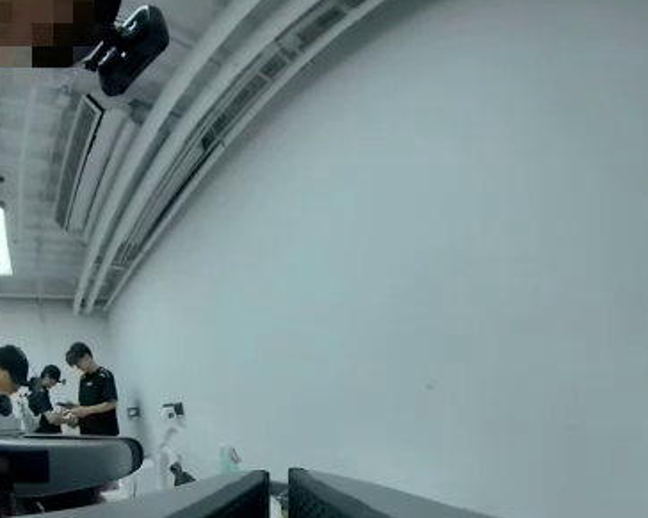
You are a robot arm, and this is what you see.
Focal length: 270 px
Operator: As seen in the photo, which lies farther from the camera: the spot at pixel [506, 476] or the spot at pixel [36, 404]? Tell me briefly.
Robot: The spot at pixel [36, 404], I'd say.
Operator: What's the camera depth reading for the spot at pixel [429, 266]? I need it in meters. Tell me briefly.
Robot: Roughly 0.87 metres.
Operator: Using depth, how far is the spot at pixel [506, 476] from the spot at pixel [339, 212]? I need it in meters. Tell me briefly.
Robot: It's about 1.07 metres.
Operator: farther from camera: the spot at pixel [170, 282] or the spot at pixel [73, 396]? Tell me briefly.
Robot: the spot at pixel [73, 396]
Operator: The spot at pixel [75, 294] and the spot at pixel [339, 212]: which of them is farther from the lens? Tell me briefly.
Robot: I'd go with the spot at pixel [75, 294].
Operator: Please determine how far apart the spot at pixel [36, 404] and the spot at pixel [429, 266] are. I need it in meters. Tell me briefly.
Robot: roughly 3.57 metres
